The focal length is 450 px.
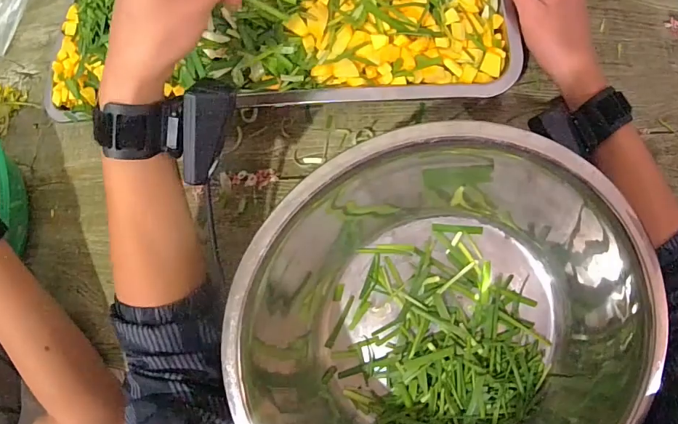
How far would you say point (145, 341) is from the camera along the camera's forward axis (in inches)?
11.73

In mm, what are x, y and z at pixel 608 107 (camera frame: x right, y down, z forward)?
(224, -80, 314)

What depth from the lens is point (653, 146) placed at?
1.179 feet

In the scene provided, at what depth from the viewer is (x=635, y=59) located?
1.198 feet

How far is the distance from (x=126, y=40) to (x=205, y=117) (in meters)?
0.072

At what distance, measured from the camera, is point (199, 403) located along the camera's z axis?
0.289 metres

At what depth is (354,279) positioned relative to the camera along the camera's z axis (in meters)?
0.390

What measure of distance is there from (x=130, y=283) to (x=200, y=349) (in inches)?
2.83

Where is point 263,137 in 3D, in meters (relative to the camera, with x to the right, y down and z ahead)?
(-0.071, -0.070, 0.415)

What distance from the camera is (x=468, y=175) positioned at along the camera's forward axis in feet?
1.459

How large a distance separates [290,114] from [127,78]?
19.0 cm

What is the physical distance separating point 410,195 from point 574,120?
0.169 meters

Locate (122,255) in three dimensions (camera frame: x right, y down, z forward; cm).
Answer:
(-15.3, 3.4, 29.1)

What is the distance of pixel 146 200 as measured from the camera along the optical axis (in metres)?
0.283

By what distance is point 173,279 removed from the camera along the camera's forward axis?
0.303 metres

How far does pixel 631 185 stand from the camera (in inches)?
11.63
